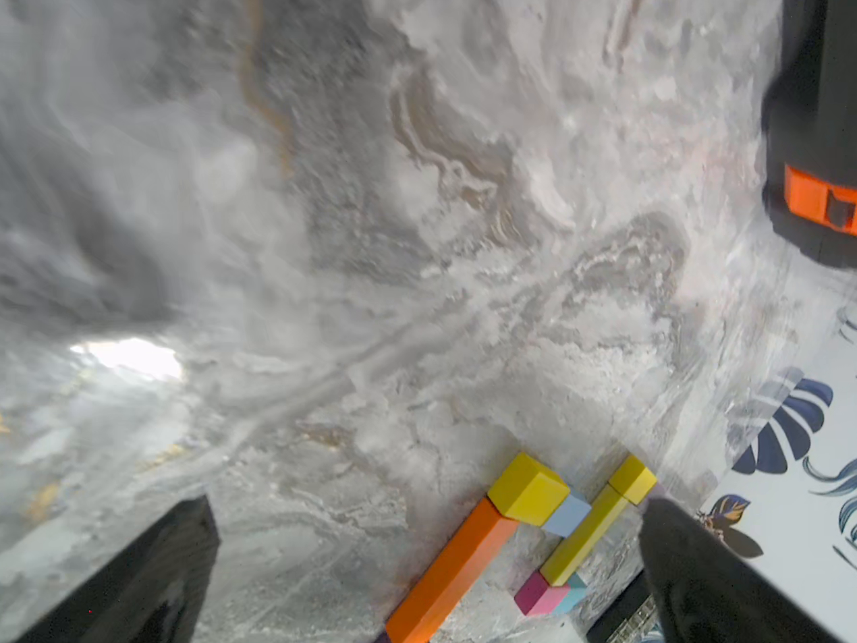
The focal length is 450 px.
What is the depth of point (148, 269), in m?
0.104
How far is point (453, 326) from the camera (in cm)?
17.2
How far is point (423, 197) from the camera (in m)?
0.137
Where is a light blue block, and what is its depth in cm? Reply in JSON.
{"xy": [565, 519], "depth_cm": 30.6}
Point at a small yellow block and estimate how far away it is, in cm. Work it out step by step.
Pixel: (529, 490)
Edges: (508, 517), (548, 468)
Apparent span = √((548 − 508)² + (517 − 468)²) = 63 px
Actual span ≈ 3.3 cm
Distance = focal length × actual span / apparent span = 450 × 3.3 / 63 = 23.6 cm
